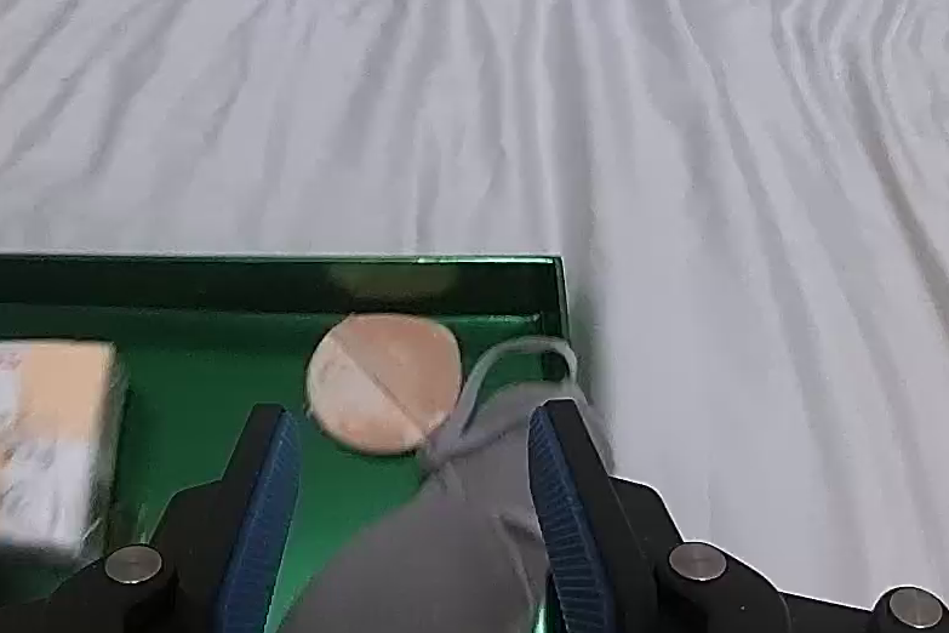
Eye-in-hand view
Where in the image do you see the shiny green tray, and how far from the camera (in cm)? <183, 283>, 29.4 centimeters
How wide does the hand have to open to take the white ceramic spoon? Not in frame.
Give the pixel coordinates of a round peach puff. <383, 386>
